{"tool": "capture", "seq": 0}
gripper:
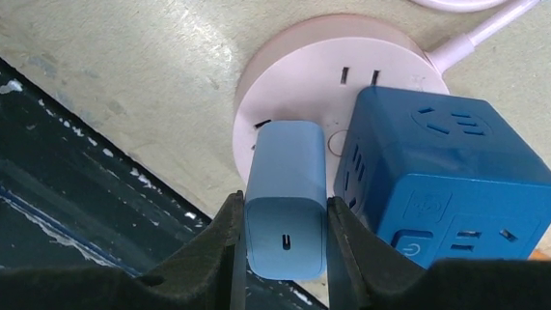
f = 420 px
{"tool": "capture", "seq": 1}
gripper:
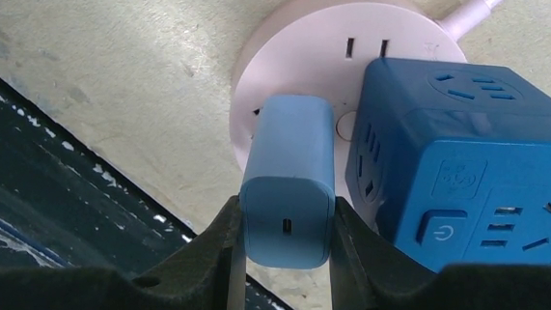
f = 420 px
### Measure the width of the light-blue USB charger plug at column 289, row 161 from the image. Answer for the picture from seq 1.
2.5 centimetres

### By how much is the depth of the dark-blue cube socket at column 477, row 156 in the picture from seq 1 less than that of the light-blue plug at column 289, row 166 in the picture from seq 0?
3.5 centimetres

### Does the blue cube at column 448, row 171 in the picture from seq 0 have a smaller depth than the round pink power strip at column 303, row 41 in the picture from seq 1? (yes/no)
Yes

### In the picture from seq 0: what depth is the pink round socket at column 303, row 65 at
16.7 centimetres

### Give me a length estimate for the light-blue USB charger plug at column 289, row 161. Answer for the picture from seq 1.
6.0 centimetres

